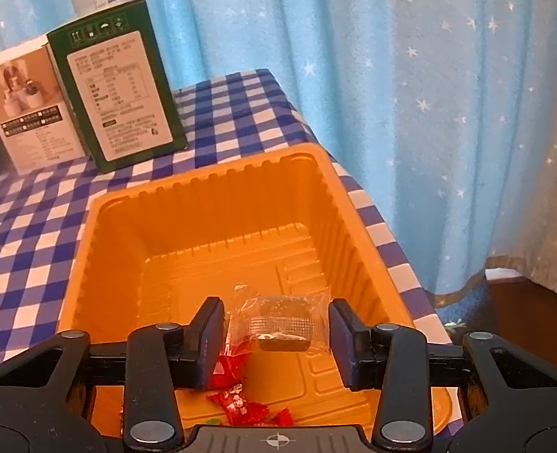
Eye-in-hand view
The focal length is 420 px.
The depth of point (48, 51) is 49 centimeters.
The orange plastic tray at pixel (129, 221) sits 37 centimeters from the camera.
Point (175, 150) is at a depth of 54 centimeters.
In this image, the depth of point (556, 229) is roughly 100 centimeters.
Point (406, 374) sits 8 centimeters from the camera.
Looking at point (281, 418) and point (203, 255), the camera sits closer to point (281, 418).
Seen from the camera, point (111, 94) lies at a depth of 47 centimeters.
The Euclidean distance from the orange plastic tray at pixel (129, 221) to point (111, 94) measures 20 centimeters.
